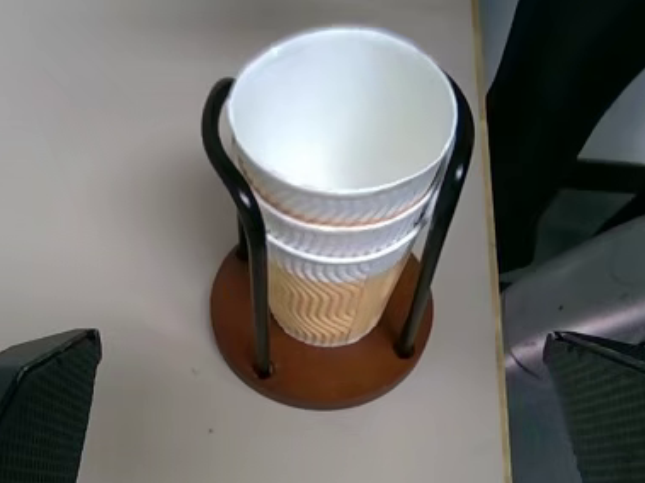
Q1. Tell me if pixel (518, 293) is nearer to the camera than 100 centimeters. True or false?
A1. True.

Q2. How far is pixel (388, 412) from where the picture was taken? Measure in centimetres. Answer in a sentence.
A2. As far as I can tell, pixel (388, 412) is 29.9 centimeters from the camera.

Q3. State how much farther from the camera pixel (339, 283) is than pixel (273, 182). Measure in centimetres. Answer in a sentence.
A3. The depth of pixel (339, 283) exceeds that of pixel (273, 182) by 3.8 centimeters.

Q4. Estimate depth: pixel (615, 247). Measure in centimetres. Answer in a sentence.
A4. Pixel (615, 247) is at a depth of 49.8 centimeters.

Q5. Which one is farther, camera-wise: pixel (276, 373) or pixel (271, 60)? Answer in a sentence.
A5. Comparing pixel (276, 373) with pixel (271, 60), the object at greater depth is pixel (276, 373).

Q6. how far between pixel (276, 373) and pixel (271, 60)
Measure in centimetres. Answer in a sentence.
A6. The Euclidean distance from pixel (276, 373) to pixel (271, 60) measures 13.7 centimeters.

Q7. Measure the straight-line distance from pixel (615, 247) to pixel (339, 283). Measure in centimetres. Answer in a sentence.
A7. Measured point to point, pixel (615, 247) and pixel (339, 283) are 32.0 centimeters apart.

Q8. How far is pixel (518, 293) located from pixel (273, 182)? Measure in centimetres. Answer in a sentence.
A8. Going straight from pixel (518, 293) to pixel (273, 182) covers 40.2 centimeters.

